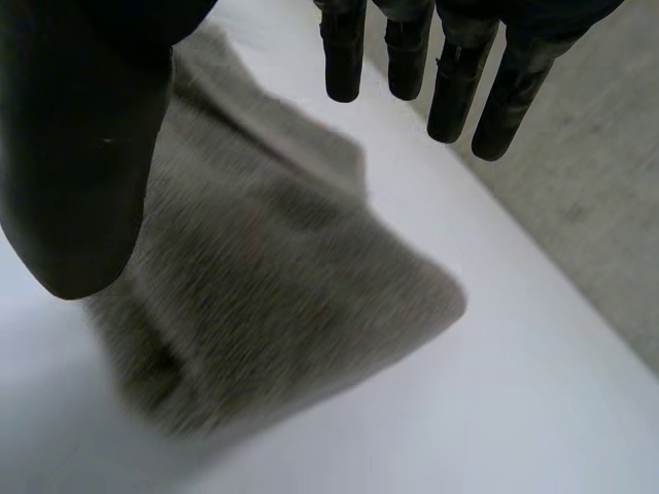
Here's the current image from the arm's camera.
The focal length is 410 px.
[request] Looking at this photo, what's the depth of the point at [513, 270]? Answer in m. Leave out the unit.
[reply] 0.50
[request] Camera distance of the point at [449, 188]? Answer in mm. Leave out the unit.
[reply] 561
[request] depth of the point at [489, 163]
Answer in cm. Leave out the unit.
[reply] 67
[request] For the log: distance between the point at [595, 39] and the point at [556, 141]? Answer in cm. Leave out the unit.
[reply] 14
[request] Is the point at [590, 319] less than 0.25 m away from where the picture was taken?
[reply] No.
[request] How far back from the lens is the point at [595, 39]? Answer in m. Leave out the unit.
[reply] 0.56
